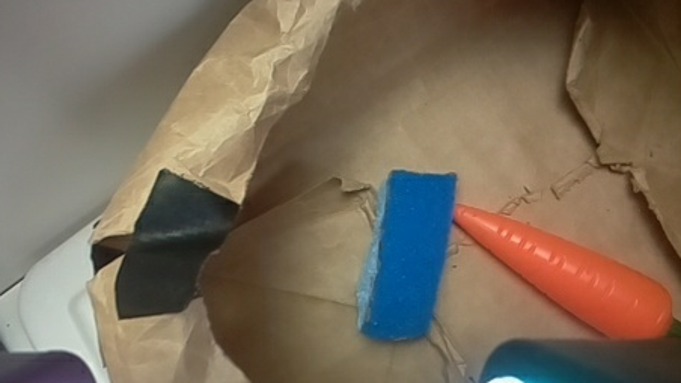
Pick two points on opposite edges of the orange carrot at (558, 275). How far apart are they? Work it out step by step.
Physical span ≈ 2.5 cm
Edges: (547, 299), (575, 243)
Apparent span = sqrt((575 - 547)^2 + (299 - 243)^2) = 63 px
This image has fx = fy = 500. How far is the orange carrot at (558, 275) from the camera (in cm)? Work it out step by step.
Distance from the camera = focal length * physical span / apparent span = 500 * 2.5 / 63 = 19.8 cm
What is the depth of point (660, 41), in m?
0.20
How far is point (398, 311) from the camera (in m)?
0.19
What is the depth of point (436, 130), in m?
0.22
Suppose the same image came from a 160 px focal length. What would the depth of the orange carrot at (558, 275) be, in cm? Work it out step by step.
Distance from the camera = focal length * physical span / apparent span = 160 * 2.5 / 63 = 6.3 cm
